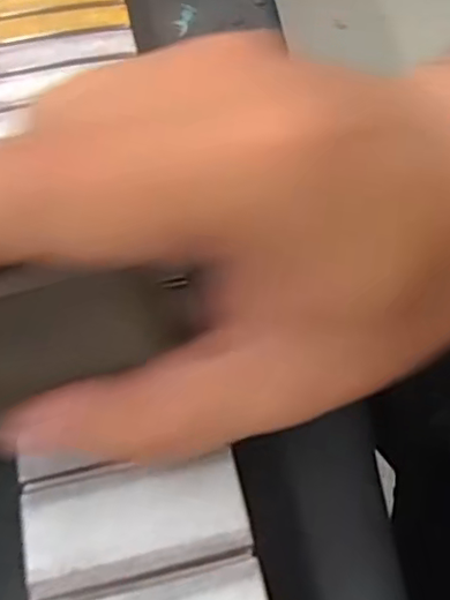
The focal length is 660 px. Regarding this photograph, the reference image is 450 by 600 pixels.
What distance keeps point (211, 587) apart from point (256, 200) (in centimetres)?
9.4

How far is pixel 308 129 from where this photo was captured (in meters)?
0.11

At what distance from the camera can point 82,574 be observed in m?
0.16

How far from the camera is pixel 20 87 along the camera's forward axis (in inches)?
8.37

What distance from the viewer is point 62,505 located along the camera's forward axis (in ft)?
0.53

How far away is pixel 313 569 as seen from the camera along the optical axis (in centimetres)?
19.2

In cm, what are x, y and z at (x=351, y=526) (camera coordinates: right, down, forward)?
(3.4, 6.0, 19.9)

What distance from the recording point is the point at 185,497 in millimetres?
165

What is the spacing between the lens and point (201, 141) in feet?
0.34

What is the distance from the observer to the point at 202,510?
0.16 metres

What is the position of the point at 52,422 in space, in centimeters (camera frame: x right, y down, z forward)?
(-3.6, 2.4, 14.1)

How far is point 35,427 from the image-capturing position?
0.464 feet

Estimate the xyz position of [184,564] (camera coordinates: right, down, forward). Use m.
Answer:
(-0.010, 0.057, 0.159)

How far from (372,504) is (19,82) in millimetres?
173
